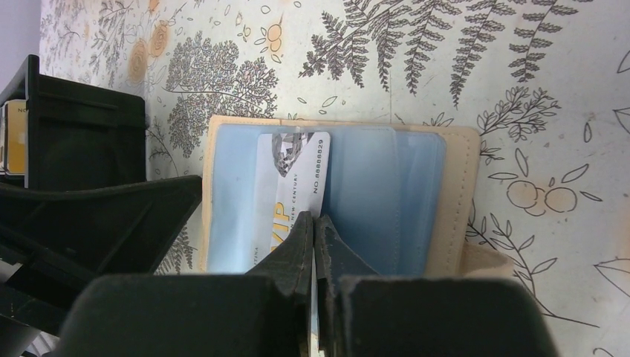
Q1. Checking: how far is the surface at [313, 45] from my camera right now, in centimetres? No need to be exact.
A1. 16 centimetres

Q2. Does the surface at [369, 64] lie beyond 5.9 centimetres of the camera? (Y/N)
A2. Y

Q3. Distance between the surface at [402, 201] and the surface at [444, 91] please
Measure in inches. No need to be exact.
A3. 2 inches

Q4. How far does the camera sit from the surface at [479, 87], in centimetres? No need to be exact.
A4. 12 centimetres

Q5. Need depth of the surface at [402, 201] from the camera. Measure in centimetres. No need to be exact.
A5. 13 centimetres

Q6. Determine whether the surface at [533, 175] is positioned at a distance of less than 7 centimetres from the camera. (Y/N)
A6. N

